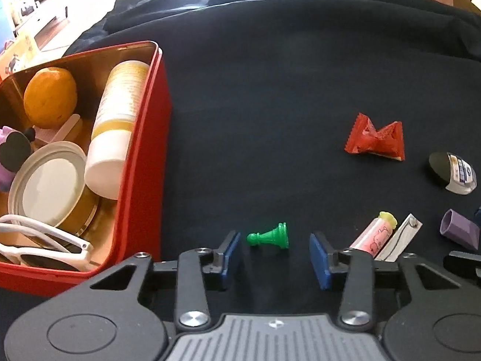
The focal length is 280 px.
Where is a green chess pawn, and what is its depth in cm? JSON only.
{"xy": [277, 237], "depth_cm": 16.5}
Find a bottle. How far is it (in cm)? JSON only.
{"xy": [125, 82], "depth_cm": 17.3}
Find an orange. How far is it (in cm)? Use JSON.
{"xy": [52, 91], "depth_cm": 16.3}
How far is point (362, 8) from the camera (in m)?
0.301
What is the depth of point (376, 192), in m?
0.203
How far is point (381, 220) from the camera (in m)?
0.174
